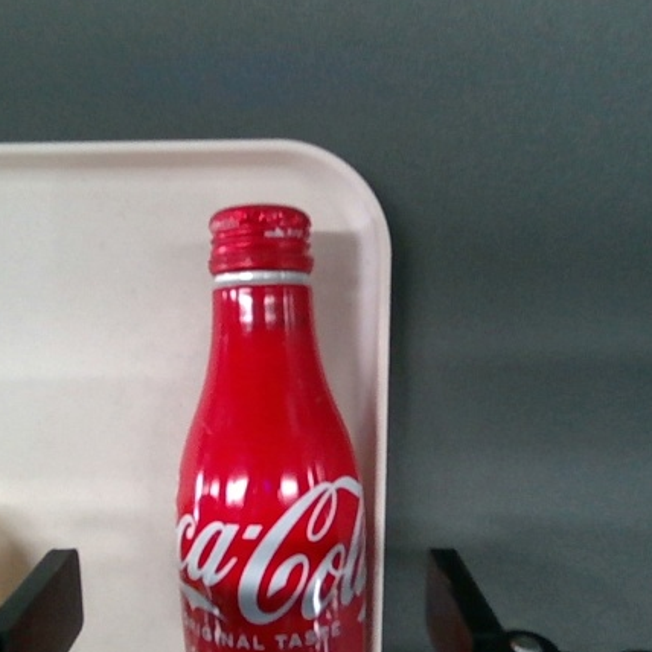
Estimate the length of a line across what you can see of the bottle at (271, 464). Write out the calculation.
Real size ≈ 4.8 cm
Edges: (179, 469), (356, 461)
Size in pixels = √((356 − 179)² + (469 − 461)²) = 177 px
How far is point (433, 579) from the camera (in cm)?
13.2
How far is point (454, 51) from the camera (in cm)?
18.9
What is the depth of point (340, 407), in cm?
19.2
